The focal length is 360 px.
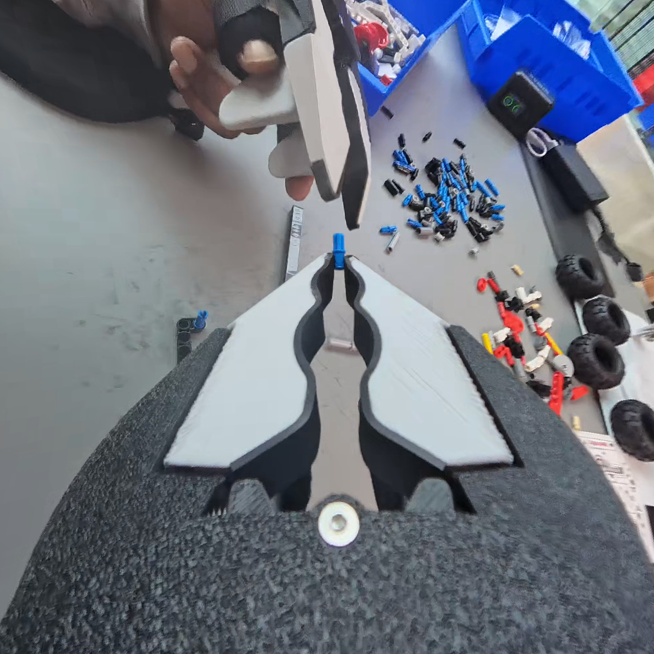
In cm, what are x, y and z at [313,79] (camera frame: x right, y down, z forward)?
(-0.5, -9.9, 13.4)

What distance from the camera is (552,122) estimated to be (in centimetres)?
55.9

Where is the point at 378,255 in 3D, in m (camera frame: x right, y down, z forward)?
(0.045, -0.062, 0.298)

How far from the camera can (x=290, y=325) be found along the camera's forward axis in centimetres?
9.7

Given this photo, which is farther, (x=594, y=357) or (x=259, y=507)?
(x=594, y=357)

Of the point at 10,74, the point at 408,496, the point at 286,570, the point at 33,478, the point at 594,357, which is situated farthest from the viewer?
the point at 594,357

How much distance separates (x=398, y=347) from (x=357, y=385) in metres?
0.16

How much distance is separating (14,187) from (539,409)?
0.27m

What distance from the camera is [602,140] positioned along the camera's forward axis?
2823 mm

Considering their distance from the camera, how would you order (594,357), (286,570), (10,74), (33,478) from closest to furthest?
(286,570) → (33,478) → (10,74) → (594,357)

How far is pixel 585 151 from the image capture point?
8.289 feet

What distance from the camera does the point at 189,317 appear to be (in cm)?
21.0

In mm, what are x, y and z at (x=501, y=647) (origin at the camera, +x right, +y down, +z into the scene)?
(20, 36, 44)

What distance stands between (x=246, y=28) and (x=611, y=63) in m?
0.76

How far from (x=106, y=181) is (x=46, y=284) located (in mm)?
76

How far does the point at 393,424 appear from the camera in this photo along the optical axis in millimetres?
72

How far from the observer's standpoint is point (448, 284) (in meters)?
0.32

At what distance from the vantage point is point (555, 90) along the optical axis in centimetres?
50.6

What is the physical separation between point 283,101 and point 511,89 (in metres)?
0.48

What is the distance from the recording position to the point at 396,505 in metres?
0.23

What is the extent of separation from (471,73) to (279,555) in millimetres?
647

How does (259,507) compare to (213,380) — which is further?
(213,380)

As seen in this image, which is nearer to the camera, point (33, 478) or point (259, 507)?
point (259, 507)
